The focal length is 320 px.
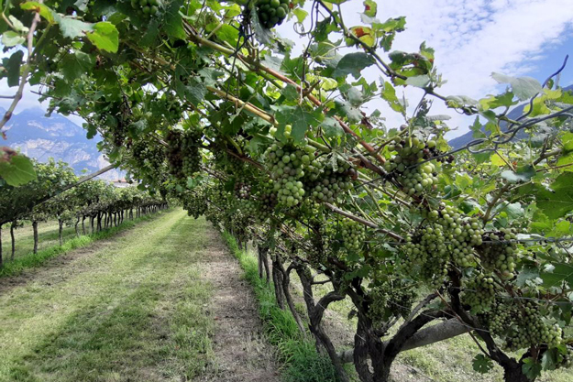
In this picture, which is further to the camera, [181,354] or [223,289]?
[223,289]

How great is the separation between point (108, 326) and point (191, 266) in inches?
217

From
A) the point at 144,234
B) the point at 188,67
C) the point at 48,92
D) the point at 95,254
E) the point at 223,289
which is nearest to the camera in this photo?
the point at 188,67

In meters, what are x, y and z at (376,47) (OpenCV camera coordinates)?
(0.36, -0.57, 1.28)

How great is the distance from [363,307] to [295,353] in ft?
7.93

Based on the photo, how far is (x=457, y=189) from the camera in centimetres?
183

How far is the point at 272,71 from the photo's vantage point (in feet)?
4.42

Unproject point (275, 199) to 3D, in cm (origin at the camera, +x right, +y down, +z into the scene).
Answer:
(-8, 6, 226)

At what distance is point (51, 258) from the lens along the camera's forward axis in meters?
13.0

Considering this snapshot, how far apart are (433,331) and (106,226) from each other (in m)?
24.2

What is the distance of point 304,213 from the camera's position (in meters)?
2.91

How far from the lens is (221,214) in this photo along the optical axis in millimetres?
6617

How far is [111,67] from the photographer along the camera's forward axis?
1744 millimetres

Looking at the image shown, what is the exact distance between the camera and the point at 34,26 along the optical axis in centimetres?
73

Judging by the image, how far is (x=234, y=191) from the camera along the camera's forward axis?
2469 mm

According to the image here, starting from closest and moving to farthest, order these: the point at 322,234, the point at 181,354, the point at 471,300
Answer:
the point at 471,300 → the point at 322,234 → the point at 181,354

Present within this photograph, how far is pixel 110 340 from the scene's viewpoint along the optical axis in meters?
6.44

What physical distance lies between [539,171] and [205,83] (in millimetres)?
1473

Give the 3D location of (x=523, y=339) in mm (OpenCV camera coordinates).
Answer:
(1803, 1128, 2441)

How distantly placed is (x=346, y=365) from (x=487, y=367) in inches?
142

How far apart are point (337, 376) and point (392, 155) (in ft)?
15.4

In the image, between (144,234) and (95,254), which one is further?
(144,234)

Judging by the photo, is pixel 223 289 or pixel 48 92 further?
pixel 223 289
